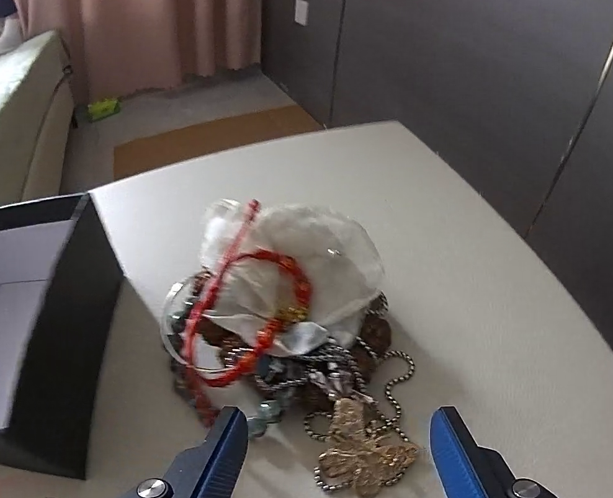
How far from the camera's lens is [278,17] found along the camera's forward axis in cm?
127.2

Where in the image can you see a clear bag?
(309, 256)

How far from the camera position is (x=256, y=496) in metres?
0.12

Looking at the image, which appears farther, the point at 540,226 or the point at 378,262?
the point at 540,226

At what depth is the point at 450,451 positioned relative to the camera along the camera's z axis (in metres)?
0.08

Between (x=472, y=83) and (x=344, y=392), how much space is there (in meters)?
0.66

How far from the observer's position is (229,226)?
0.16 metres

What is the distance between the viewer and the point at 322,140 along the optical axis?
0.30 meters

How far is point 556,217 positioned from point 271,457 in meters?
0.58

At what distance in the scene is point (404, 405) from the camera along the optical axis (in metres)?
0.15

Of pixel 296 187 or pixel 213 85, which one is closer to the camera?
pixel 296 187

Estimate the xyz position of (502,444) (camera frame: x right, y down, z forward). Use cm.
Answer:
(8.5, 8.3, 13.4)

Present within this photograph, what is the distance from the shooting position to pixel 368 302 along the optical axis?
155 mm

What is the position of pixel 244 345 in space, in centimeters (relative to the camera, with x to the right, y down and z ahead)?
(-2.5, 3.8, 14.9)

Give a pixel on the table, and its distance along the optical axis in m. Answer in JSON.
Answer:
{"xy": [489, 318], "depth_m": 0.182}

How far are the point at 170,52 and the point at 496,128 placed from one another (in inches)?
48.49

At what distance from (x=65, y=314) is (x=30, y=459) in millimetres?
59

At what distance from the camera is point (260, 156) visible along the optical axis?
27.8cm

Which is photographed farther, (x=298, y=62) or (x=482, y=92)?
(x=298, y=62)
